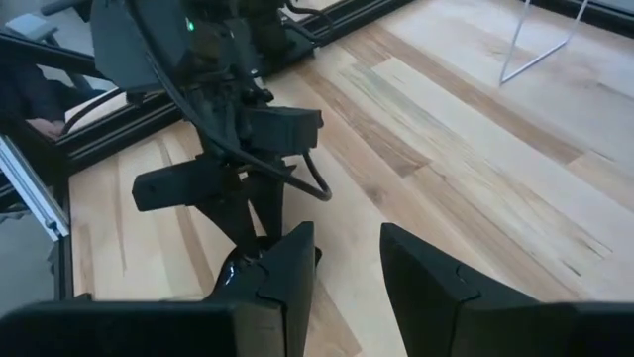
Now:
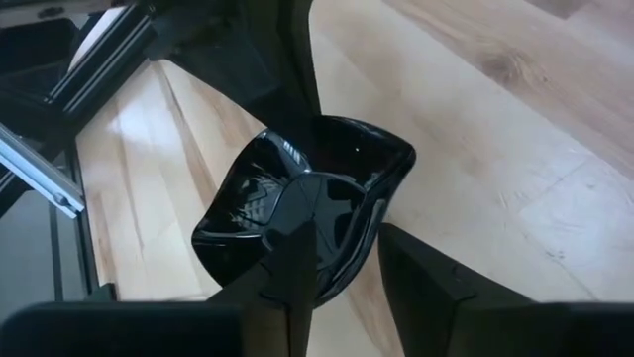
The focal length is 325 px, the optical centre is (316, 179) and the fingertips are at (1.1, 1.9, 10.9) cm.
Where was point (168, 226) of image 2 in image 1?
[152, 256]
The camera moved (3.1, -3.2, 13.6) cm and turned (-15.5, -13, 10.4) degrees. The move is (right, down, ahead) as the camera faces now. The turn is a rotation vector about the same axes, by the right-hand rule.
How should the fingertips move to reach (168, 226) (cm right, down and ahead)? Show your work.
In image 1: (152, 256)
Lens distortion: small
Corrected for the turn = (152, 256) rotated by (15.5, 13, -10.4) degrees = (247, 183)
Parallax in x = 247 − 168 = 79 px
Pixels from centre = 247 − 316 = -69 px
Depth = (focal length × move right − pixels from centre × move ahead) ÷ parallax = (325 × 3.1 − (-69) × 13.6) ÷ 79 = (1007.5 − (-938.4)) ÷ 79 = 1945.9 ÷ 79 = 24.6 cm
Right of the camera = (x − centre x) × depth ÷ focal length = (168 − 316) × 24.6 ÷ 325 = -11.2 cm
Down from the camera = (y − centre y) × depth ÷ focal length = (226 − 179) × 24.6 ÷ 325 = 3.6 cm
Offset = (right, down, depth) − fingertips = (-11.2, 3.6, 24.6) − (1.1, 1.9, 10.9) = (-12.3, 1.7, 13.7) cm
Between the fingers? no
